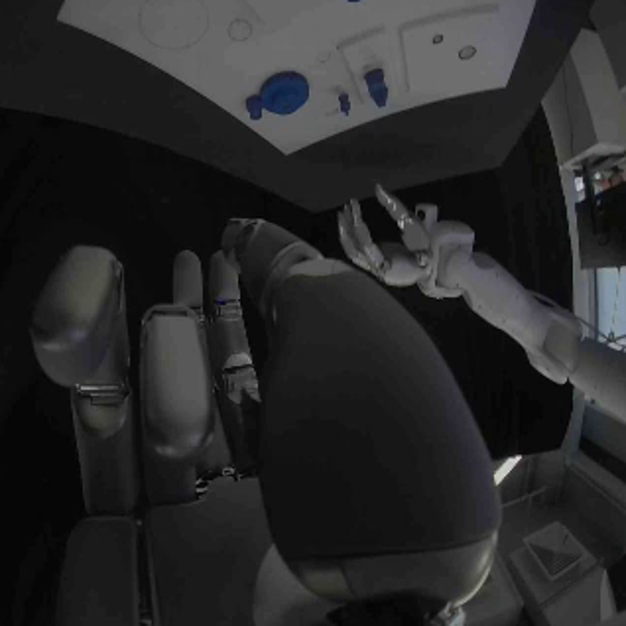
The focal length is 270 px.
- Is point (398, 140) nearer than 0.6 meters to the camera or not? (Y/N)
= Y.
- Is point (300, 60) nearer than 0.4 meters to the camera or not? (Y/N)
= Y.
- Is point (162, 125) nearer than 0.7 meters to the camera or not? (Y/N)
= Y.
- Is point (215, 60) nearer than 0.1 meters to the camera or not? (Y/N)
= N.
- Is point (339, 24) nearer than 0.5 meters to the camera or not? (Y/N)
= Y.
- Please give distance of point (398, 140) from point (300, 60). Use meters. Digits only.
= 0.27
